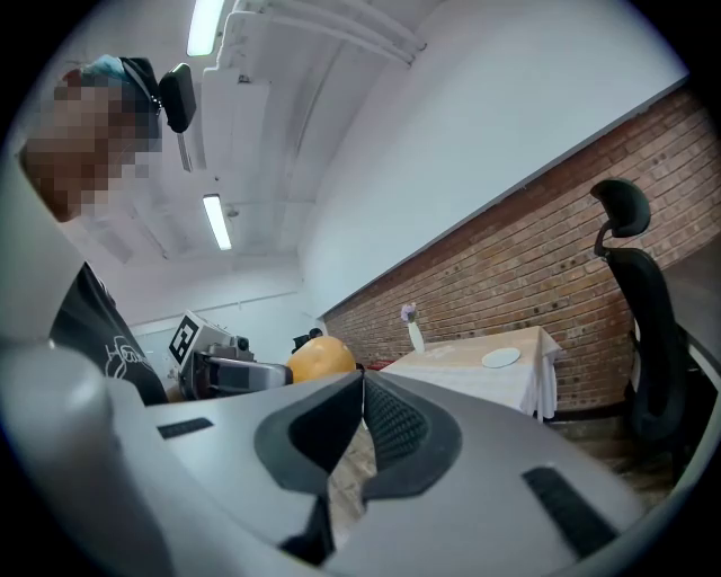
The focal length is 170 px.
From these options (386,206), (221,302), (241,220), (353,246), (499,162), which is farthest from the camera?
(221,302)

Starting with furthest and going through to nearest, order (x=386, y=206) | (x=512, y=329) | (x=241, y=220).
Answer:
(x=241, y=220)
(x=386, y=206)
(x=512, y=329)

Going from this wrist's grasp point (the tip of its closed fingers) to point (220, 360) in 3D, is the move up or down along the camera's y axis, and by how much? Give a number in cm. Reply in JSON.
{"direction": "down", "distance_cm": 2.1}

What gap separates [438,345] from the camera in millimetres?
1103

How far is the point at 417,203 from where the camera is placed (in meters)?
1.143

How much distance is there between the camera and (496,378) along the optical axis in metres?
0.455

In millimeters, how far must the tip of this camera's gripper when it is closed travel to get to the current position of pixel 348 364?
40

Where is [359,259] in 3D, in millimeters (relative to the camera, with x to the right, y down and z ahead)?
(-18, -308, 1856)

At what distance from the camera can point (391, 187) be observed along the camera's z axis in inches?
51.44

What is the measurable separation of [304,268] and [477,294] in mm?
3230

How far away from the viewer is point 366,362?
238.1cm

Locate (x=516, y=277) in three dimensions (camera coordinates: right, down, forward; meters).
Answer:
(0.920, -0.059, 0.805)

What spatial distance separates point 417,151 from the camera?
1.030 meters

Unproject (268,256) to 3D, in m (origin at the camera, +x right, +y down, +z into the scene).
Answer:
(-2.096, -0.708, 3.537)

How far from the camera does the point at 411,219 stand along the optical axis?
3.987 ft

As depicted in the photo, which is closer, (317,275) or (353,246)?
(353,246)

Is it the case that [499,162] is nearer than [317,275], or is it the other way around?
[499,162]

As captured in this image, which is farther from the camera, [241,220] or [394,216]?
[241,220]

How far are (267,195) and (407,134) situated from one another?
83.63 inches

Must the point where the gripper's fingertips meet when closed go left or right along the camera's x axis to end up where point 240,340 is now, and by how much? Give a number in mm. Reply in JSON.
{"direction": "left", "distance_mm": 165}

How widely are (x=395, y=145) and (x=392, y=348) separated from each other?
2005 mm

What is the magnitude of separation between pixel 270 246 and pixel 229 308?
5.090 feet

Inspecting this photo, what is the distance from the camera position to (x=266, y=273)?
11.244ft

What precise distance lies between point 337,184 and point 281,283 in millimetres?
2446

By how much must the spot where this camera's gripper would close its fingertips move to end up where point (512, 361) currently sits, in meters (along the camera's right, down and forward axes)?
(0.569, 0.222, 0.377)

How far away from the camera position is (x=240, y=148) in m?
1.392

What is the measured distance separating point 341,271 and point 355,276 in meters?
0.322
